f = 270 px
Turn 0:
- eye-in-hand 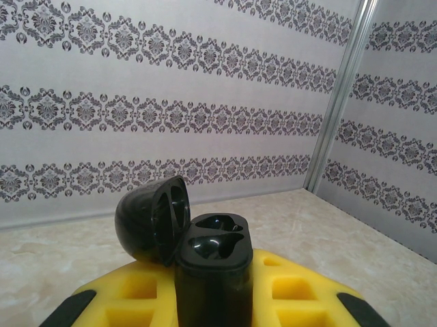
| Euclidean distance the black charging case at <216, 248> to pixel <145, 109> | 49.9 cm |
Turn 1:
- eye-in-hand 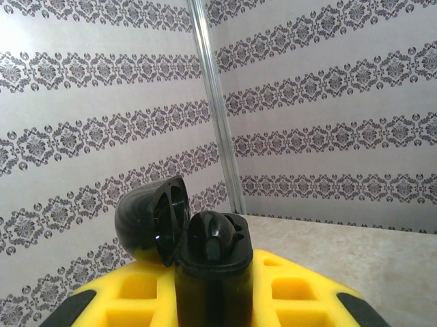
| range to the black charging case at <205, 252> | 6.6 cm |
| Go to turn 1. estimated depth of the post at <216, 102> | 84.4 cm |
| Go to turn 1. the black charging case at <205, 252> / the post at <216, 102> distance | 80.8 cm |
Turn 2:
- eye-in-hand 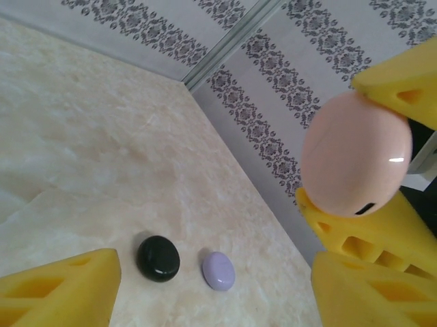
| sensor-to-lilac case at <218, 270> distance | 33.3 cm |
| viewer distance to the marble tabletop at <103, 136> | 35.2 cm |
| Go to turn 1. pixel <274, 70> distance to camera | 71.7 cm |
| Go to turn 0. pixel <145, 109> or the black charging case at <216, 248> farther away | Pixel <145, 109> |
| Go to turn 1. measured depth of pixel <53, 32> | 51.9 cm |
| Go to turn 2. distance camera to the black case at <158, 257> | 27.5 cm |
